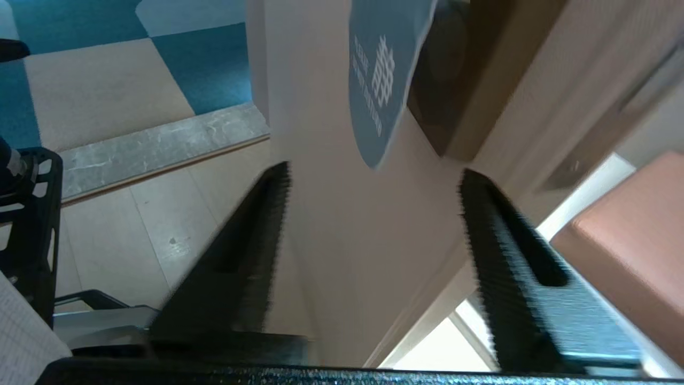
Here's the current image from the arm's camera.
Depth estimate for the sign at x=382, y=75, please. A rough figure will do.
about 6 inches
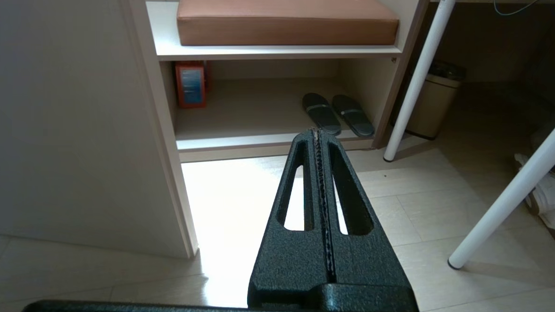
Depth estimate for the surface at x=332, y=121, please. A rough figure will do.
about 49 inches
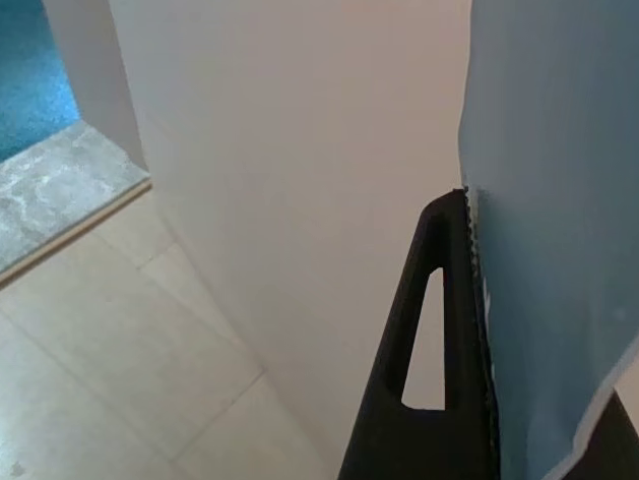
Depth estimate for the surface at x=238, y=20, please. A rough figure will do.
about 23 inches
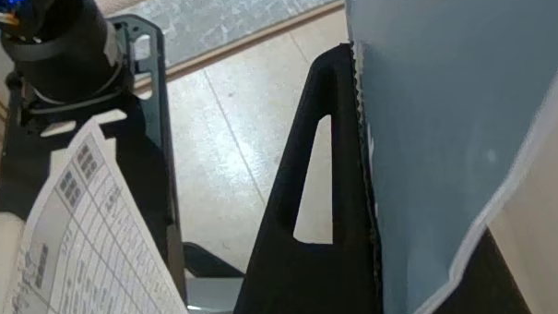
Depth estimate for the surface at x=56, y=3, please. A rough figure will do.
about 19 inches
